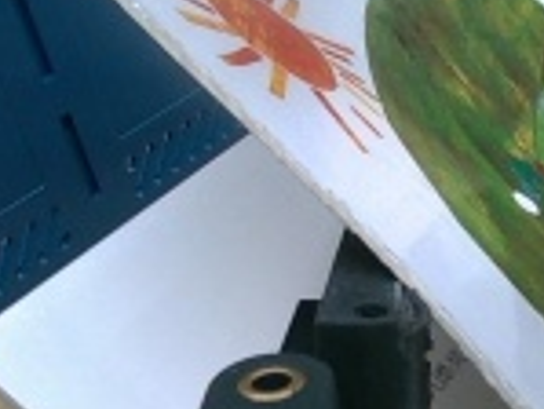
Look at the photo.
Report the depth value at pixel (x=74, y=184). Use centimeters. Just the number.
21.5
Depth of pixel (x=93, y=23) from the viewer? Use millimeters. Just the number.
200
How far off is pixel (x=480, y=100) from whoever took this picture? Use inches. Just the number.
5.8
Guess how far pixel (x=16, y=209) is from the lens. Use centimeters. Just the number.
20.6
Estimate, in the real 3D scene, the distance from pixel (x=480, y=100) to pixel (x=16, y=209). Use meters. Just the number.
0.116
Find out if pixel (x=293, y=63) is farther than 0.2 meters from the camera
no
